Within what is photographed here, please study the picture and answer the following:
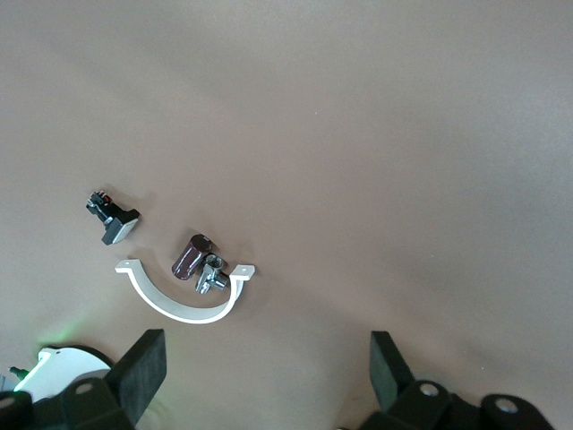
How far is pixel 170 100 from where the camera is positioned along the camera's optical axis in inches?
14.69

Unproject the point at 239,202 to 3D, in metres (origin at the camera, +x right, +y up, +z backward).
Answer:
(-0.059, 0.019, -0.412)

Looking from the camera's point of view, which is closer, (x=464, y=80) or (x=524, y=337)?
(x=464, y=80)

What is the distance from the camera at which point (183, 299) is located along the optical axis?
0.507 meters

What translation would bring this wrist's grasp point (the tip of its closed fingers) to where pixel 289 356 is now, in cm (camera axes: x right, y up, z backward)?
(1.1, -14.3, -35.0)

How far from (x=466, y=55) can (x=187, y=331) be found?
50.4cm

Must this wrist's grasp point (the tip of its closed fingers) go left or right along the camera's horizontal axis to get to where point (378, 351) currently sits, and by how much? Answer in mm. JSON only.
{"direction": "right", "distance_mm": 46}

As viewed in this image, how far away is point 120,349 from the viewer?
0.594 meters

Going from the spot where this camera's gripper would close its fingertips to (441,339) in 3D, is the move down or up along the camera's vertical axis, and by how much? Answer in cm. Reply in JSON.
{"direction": "down", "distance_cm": 9.2}

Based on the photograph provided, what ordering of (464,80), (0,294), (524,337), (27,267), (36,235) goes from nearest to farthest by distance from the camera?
(464,80) → (524,337) → (36,235) → (27,267) → (0,294)

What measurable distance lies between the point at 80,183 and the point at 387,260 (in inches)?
15.79

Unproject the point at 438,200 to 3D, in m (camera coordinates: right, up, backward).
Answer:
(0.155, 0.019, -0.360)

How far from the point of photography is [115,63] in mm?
367

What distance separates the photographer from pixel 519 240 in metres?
0.361

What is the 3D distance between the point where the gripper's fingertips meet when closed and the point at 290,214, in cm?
24.9

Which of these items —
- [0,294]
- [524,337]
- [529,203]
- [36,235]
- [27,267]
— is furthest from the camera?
[0,294]

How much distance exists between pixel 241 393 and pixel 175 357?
12.5cm

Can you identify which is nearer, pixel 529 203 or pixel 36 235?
pixel 529 203

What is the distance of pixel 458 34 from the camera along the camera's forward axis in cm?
29.1

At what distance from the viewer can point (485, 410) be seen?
0.309 ft

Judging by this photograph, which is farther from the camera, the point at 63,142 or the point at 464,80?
the point at 63,142

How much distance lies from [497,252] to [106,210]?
467mm

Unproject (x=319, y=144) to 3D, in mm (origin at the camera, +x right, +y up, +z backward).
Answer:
(31, 77, -360)

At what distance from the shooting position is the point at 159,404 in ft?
2.129

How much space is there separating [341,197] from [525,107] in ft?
0.610

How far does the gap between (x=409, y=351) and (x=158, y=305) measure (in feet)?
1.158

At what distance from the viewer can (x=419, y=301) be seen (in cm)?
42.1
